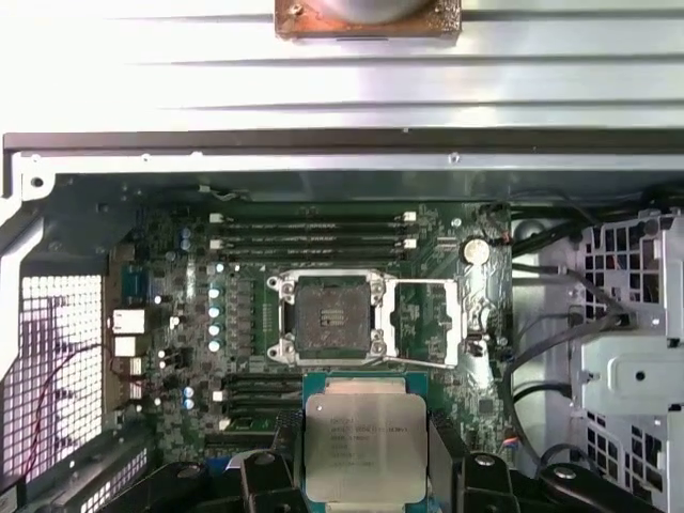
depth from camera for the spot at (491,347)
[cm] Leave out the unit.
33.7
What is the depth value of the spot at (120,195), in cm? Leave out the unit.
26.9
How far does the camera sit from the spot at (53,421), in cm? Leave out the unit.
24.7
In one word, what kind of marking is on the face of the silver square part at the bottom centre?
Text
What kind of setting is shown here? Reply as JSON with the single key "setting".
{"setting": "inside of an open computer case"}
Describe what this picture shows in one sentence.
A black gripper holds a processor with a silver top near an open socket on a green circuit board inside a computer case, with cables and perforated metal panels around it.
Depth check: is the spot at (648,459) in front of the cpu at (366,444) from the camera's point of view?
No
